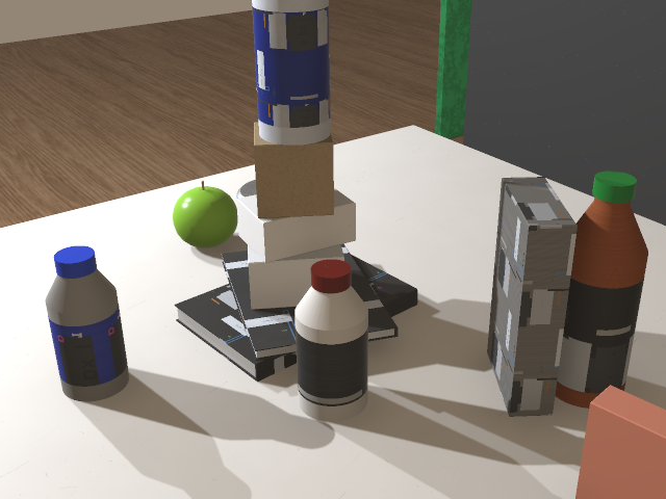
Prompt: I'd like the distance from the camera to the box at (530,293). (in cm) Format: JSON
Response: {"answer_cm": 60.7}

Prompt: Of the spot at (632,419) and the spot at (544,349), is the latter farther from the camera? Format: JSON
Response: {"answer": true}

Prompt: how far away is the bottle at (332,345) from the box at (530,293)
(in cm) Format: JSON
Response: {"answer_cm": 15.0}

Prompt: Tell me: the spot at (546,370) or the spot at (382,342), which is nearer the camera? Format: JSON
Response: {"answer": "spot at (546,370)"}

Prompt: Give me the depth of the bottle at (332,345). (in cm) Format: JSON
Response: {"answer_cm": 62.5}

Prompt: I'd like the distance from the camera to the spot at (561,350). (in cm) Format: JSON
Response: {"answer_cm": 66.0}

